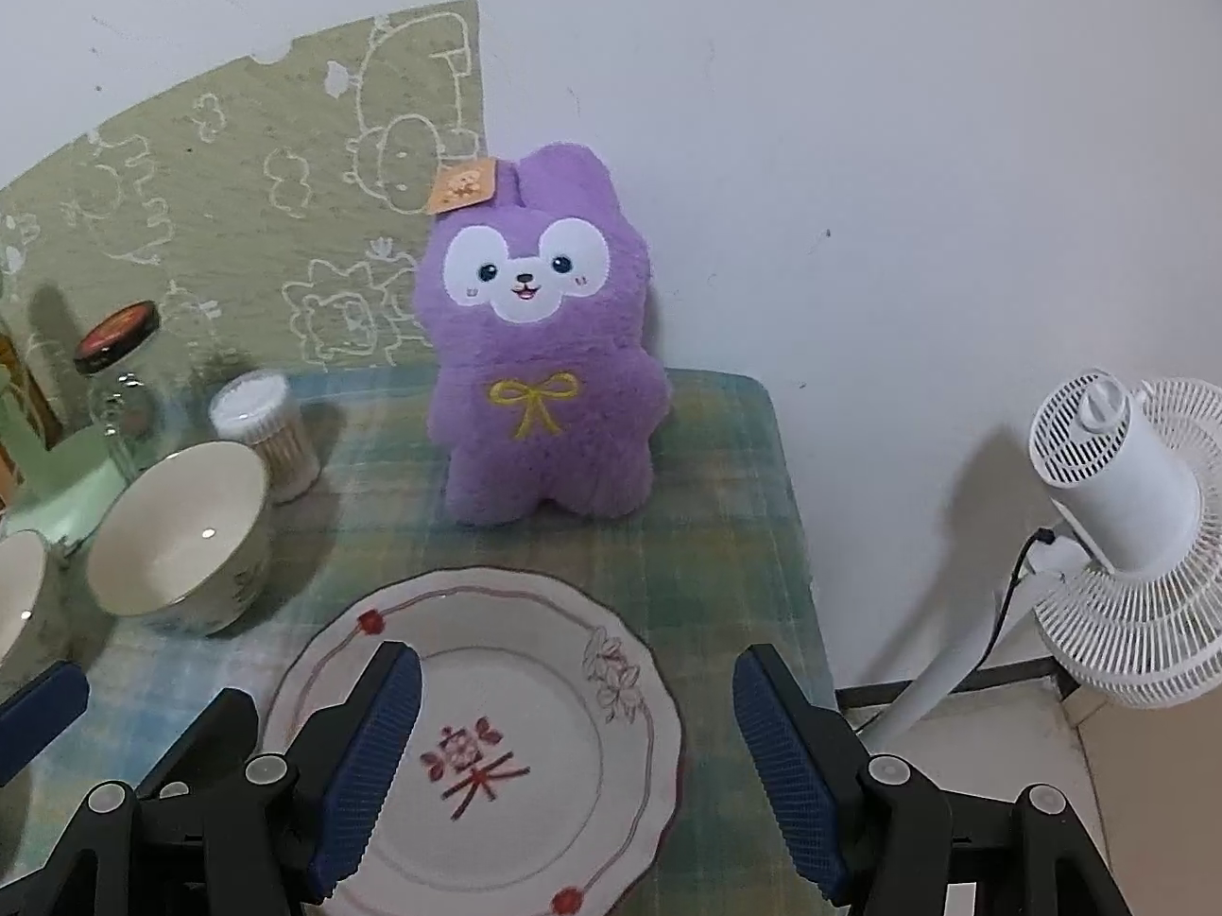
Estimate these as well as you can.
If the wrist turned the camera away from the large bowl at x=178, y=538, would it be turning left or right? Right.
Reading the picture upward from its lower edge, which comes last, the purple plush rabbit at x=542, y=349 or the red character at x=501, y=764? The purple plush rabbit.
